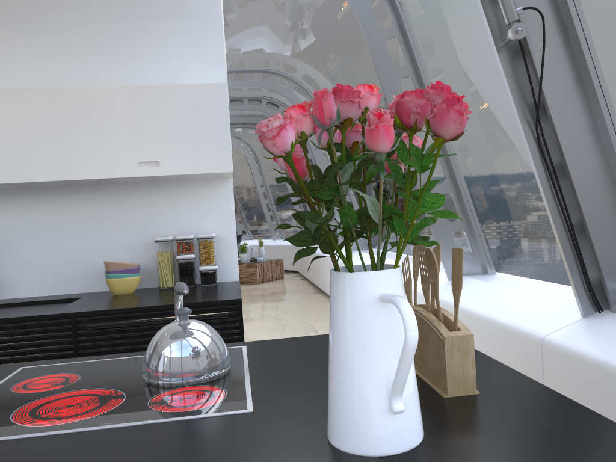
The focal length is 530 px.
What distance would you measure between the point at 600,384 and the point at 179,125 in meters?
2.40

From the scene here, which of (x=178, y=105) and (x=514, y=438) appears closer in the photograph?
(x=514, y=438)

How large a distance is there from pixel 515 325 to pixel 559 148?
889 millimetres

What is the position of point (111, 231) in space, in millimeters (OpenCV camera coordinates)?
(-1219, 6, 3310)

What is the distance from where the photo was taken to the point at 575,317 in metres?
2.44

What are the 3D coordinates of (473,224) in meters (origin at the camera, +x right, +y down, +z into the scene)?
(1.20, -0.05, 3.87)

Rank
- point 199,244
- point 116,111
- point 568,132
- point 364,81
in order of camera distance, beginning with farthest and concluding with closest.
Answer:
point 364,81 → point 199,244 → point 116,111 → point 568,132

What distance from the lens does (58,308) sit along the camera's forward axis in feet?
9.14

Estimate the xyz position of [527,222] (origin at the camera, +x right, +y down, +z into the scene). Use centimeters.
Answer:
(131, -5, 318)

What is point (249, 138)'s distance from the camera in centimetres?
1228

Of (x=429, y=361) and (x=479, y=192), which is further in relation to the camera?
(x=479, y=192)

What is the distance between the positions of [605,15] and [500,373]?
163 centimetres

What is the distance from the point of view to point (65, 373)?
56.2 inches

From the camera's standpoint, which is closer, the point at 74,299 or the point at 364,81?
the point at 74,299

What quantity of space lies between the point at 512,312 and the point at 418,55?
1.96 metres

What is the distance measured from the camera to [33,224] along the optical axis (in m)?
3.25

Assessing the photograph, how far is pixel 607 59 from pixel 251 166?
1078cm

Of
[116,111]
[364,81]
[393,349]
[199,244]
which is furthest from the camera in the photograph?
[364,81]

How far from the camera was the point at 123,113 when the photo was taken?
2980 mm

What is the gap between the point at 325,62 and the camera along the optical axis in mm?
5930

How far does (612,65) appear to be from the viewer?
214 cm

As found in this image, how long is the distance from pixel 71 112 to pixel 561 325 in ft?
8.96

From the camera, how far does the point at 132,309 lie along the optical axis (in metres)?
2.54
